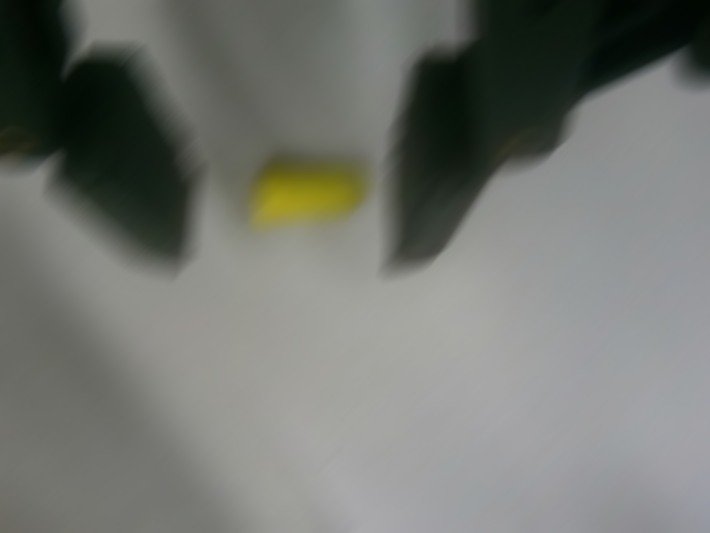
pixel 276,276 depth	12.7cm
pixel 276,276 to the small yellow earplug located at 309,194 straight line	2.8cm
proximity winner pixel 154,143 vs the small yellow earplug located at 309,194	pixel 154,143
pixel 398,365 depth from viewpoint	13.6cm
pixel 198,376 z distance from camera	13.5cm
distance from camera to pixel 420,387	13.8cm
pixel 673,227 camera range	12.6cm
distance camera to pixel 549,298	13.1cm
